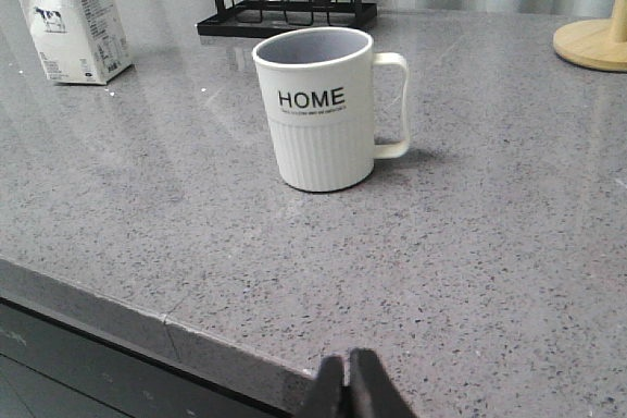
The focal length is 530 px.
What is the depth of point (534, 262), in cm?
30.3
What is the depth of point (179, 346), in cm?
30.1
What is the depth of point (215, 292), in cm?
31.1
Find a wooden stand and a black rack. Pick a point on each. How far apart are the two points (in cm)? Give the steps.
Wooden stand: at (622, 44), depth ~ 53.1 cm
Black rack: at (250, 19), depth ~ 76.3 cm
Difference in the image plane ~ 43.0 cm
Depth difference = 76.3 - 53.1 = 23.2 cm
Straight-line distance = sqrt(difference in the image plane**2 + depth difference**2) = sqrt(43.0**2 + 23.2**2) = 48.9 cm
